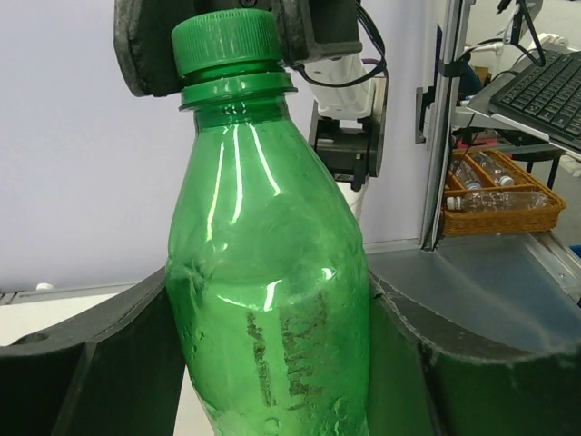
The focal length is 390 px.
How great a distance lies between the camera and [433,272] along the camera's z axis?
0.845 m

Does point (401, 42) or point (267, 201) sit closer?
point (267, 201)

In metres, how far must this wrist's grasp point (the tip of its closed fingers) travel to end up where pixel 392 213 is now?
0.796

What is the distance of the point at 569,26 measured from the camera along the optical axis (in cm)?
273.8

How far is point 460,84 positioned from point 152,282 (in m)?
0.766

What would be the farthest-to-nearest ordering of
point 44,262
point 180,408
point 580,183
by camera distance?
point 580,183 > point 44,262 > point 180,408

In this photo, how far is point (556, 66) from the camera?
0.679 meters

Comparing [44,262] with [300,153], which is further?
[44,262]

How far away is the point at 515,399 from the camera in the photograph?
0.047 metres

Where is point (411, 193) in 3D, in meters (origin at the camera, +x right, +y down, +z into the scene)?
(0.272, -0.056, 0.882)

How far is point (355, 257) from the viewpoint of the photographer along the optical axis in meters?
0.104

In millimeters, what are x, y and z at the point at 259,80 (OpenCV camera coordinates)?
(-7, -33, 93)

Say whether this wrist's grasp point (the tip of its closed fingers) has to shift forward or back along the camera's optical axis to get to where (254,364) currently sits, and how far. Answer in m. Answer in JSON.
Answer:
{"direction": "back", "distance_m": 0.056}

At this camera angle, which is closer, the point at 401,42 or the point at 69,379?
the point at 69,379

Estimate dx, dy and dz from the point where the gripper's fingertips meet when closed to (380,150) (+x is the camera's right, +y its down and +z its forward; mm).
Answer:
(121, -105, 354)

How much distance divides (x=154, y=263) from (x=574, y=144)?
0.835 metres

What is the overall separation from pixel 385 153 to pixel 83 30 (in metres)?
0.602

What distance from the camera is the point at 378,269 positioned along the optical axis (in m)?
0.865

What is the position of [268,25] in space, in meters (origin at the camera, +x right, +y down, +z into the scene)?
(-0.005, -0.046, 0.094)

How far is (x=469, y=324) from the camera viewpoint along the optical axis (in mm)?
725

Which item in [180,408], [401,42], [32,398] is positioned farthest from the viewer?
[401,42]

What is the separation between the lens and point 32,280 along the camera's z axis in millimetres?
934

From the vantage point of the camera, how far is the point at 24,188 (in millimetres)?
805

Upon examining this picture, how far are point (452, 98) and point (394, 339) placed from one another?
73.2 centimetres

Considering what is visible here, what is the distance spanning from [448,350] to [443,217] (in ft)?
2.892

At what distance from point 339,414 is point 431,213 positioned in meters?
0.814

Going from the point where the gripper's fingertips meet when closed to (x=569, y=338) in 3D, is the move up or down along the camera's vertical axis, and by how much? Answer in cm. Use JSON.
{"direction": "down", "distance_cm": 19.3}
